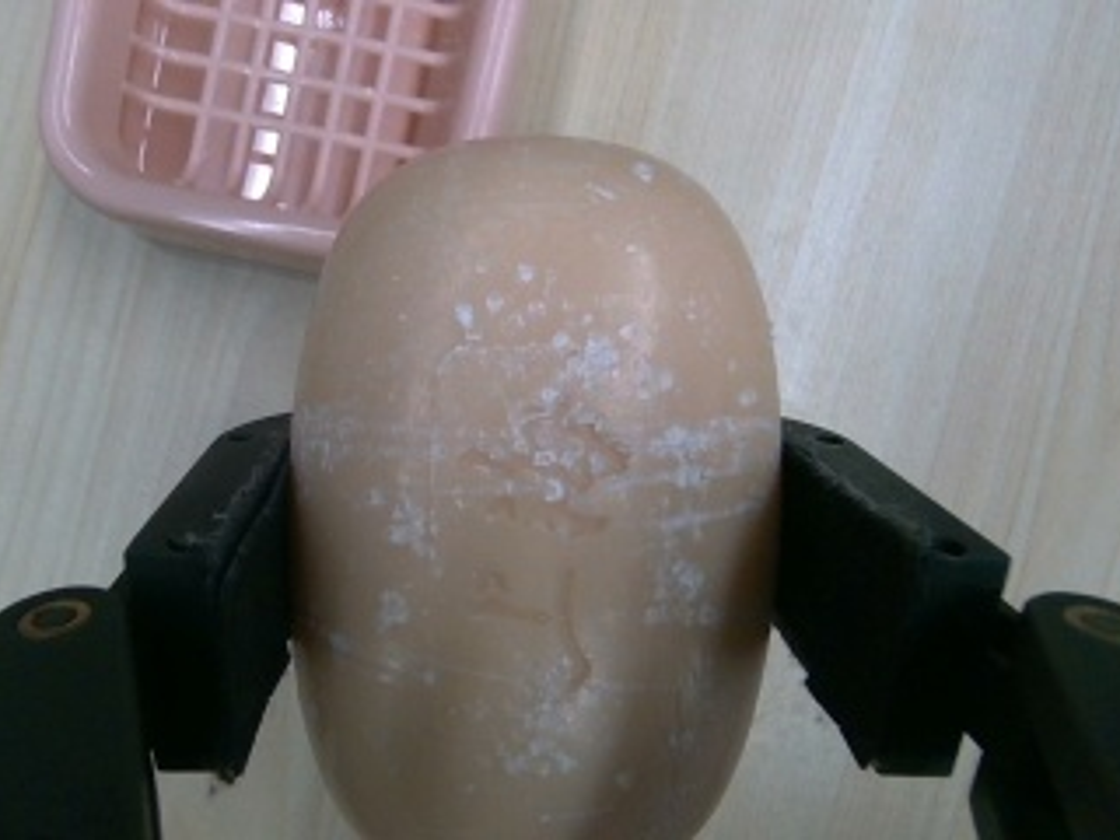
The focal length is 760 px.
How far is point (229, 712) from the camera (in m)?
0.070
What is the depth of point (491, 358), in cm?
7.4
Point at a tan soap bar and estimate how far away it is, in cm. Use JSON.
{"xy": [533, 474], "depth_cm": 7.3}
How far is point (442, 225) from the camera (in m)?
0.077
